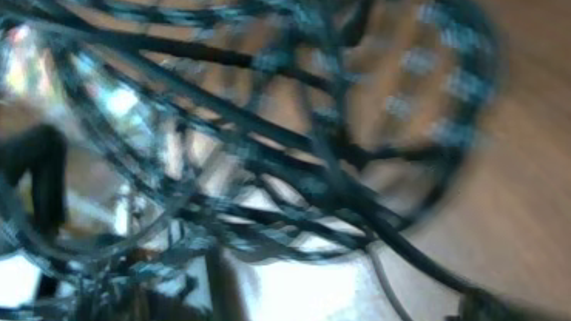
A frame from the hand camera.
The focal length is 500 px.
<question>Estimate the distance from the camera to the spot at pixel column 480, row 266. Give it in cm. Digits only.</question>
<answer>34</answer>
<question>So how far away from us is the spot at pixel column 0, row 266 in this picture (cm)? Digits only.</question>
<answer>38</answer>
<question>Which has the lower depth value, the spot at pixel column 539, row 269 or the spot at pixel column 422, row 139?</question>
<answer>spot at pixel column 539, row 269</answer>
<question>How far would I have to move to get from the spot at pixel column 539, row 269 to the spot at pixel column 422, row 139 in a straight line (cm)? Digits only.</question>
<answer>15</answer>
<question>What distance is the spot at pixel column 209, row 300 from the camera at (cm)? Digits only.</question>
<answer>47</answer>
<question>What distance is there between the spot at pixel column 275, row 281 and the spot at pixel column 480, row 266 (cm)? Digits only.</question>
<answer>19</answer>
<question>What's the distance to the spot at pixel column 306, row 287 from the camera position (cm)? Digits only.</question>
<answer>44</answer>
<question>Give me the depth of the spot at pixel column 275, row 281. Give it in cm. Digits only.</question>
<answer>46</answer>
